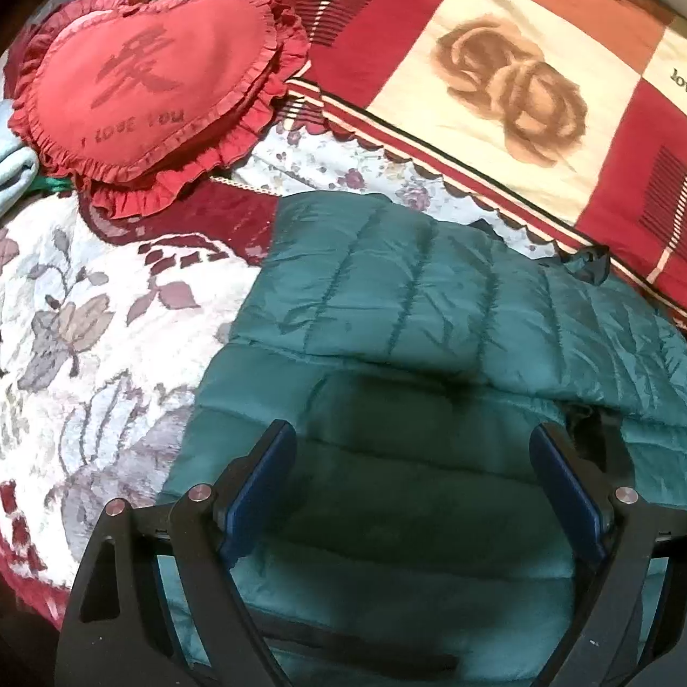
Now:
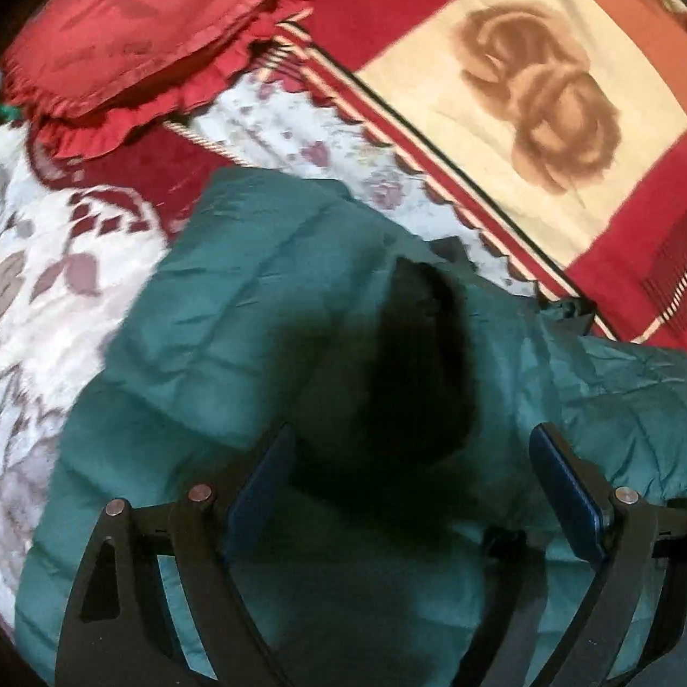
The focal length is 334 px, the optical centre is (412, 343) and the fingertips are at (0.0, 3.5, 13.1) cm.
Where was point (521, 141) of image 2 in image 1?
[509, 132]
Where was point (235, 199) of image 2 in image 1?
[311, 209]
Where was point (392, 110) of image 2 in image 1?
[403, 131]
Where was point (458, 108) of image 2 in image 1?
[454, 119]
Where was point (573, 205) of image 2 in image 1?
[565, 172]
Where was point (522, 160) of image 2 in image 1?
[514, 146]
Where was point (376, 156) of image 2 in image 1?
[401, 170]
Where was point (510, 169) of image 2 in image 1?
[507, 156]
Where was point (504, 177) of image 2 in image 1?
[505, 163]
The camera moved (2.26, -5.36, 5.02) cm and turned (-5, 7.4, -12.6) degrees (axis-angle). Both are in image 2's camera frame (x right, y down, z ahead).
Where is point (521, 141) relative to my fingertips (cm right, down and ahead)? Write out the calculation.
Match in image 1: (509, 132)
Lens distortion: too large to triangulate
Depth by eye ≈ 25.0 cm
Right of the camera ≈ 9.8 cm
Down from the camera ≈ -18.2 cm
Offset = (right, down, depth) − fingertips = (9.8, -18.2, 25.0) − (0.0, 3.5, 13.1) = (9.8, -21.7, 11.9) cm
Between the fingers? no
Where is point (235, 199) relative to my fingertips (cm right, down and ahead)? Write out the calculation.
Match in image 1: (311, 209)
Lens distortion: too large to triangulate
Depth by eye ≈ 15.5 cm
Right of the camera ≈ -9.9 cm
Down from the camera ≈ -8.0 cm
Offset = (right, down, depth) − fingertips = (-9.9, -8.0, 15.5) − (0.0, 3.5, 13.1) = (-9.9, -11.5, 2.4) cm
Between the fingers? no
